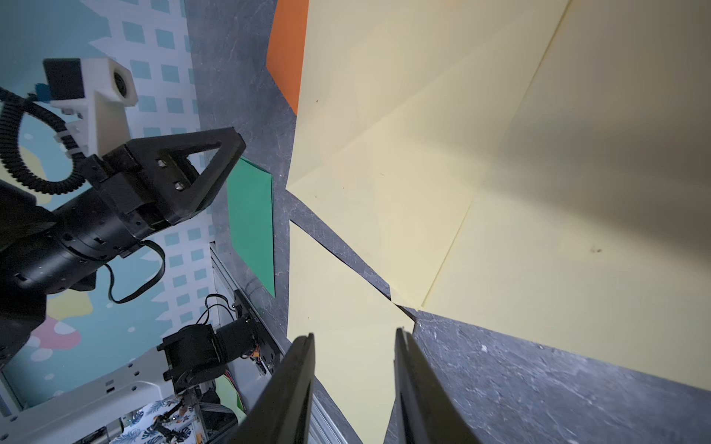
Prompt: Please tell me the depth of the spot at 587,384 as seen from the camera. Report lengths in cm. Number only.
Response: 12.0

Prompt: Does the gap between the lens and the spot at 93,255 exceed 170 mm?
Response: Yep.

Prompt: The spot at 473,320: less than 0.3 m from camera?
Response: Yep.

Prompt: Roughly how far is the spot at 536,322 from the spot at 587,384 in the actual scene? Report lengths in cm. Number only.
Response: 3.0

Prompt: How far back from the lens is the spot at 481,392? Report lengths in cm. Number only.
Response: 16.2

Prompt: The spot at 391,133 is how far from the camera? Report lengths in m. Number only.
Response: 0.177

